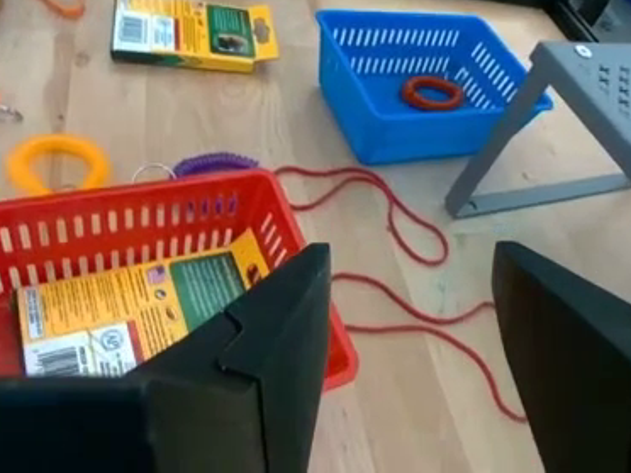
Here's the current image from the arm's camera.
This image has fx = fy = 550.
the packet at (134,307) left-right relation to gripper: left
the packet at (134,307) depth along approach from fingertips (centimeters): 12
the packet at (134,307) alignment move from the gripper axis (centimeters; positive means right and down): -11, 9
